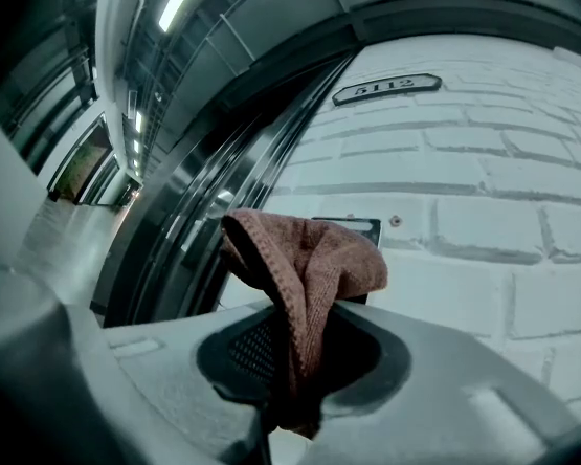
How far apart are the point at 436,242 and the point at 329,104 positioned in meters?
0.43

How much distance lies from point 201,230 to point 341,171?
0.810 ft

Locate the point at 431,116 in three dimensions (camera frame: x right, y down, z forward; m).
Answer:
(0.218, -0.179, 0.151)

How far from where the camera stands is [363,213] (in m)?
0.16

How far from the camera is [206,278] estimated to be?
214 mm

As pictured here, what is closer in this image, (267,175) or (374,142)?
(374,142)

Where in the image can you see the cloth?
(308, 263)

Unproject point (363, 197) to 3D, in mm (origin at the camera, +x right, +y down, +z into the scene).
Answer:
(84, -40, 167)

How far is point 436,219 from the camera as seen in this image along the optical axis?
111 millimetres

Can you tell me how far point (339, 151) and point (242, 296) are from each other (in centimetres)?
25.8

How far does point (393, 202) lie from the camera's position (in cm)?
14.4

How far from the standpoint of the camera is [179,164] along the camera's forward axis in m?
1.68

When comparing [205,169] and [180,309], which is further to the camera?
[205,169]

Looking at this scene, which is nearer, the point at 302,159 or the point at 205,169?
the point at 302,159

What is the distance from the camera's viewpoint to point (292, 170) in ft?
0.88

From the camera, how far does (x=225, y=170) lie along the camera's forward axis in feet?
3.57

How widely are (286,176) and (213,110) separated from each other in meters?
2.75

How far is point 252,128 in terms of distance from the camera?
116.8 centimetres

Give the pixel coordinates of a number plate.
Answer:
(387,89)
